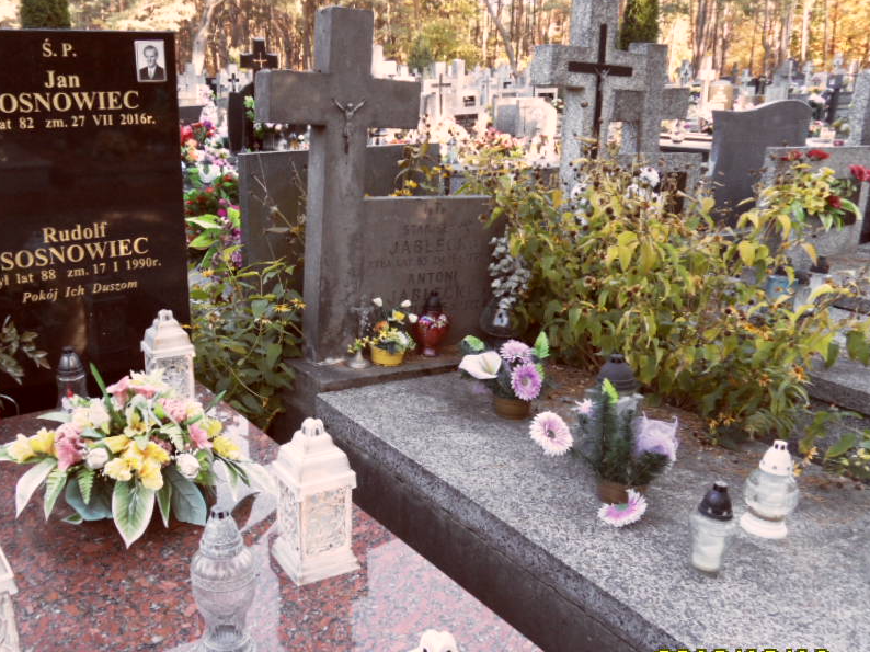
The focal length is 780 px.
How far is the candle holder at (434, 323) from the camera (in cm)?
256.6
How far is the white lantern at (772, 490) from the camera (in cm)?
176.2
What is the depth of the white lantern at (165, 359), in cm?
213.4
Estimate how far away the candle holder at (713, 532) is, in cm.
161.3
